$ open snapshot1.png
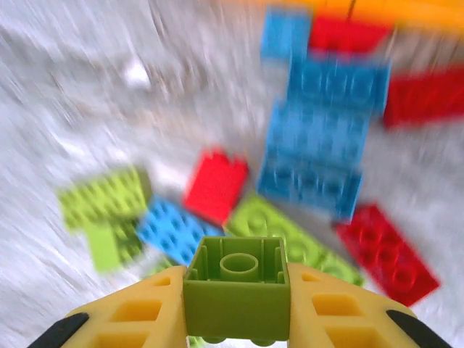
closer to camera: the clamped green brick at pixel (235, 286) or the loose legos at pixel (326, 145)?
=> The clamped green brick
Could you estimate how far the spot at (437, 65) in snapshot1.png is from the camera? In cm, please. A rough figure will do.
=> ~20cm
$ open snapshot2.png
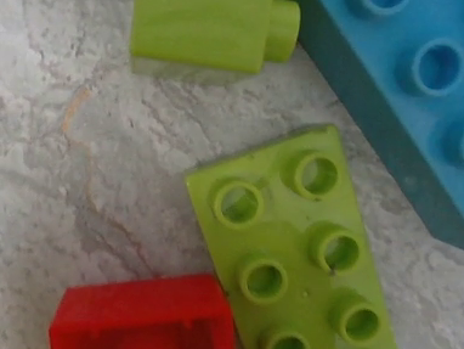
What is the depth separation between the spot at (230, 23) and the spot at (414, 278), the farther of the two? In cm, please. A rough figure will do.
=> ~5cm
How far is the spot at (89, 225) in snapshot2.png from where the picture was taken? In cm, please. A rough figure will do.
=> ~10cm
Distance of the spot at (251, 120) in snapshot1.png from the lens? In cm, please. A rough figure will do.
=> ~21cm
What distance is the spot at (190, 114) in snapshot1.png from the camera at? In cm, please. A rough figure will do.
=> ~22cm
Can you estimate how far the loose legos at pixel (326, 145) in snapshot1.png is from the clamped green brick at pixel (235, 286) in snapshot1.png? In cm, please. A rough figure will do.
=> ~13cm
